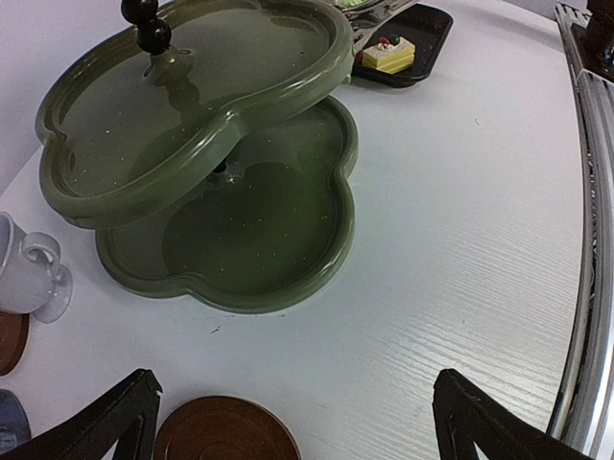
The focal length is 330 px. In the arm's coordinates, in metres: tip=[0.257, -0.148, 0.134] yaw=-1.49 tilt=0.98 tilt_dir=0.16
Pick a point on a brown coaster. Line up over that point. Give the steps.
Brown coaster: pixel (225, 430)
Going straight down, the gripper lands at: (319, 395)
Offset right in the picture ≈ -0.064 m
Offset up in the picture ≈ -0.028 m
Picture right, in the arm's axes = (cos(yaw), sin(yaw)) = (cos(-1.49), sin(-1.49)) = (0.081, -0.997)
Picture up, in the arm's axes = (-sin(yaw), cos(yaw)) = (0.997, 0.081)
Move = offset right × picture right + offset up × picture up = -0.064 × (0.081, -0.997) + (-0.028) × (0.997, 0.081) = (-0.033, 0.062) m
Target = tip + move = (0.257, -0.148) + (-0.033, 0.062) = (0.224, -0.086) m
Distance to move = √((-0.033)² + 0.062²) = 0.070 m
Lined up to begin with (within 0.02 m)? 0.070 ≥ 0.02, so no
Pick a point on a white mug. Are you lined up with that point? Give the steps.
White mug: pixel (29, 273)
Going straight down, the gripper lands at: (319, 395)
Offset right in the picture ≈ -0.235 m
Offset up in the picture ≈ 0.068 m
Picture right, in the arm's axes = (cos(yaw), sin(yaw)) = (cos(-1.49), sin(-1.49)) = (0.081, -0.997)
Picture up, in the arm's axes = (-sin(yaw), cos(yaw)) = (0.997, 0.081)
Move = offset right × picture right + offset up × picture up = -0.235 × (0.081, -0.997) + 0.068 × (0.997, 0.081) = (0.049, 0.240) m
Target = tip + move = (0.257, -0.148) + (0.049, 0.240) = (0.306, 0.092) m
Distance to move = √(0.049² + 0.240²) = 0.245 m
Lined up (within 0.02 m)? 0.245 ≥ 0.02, so no
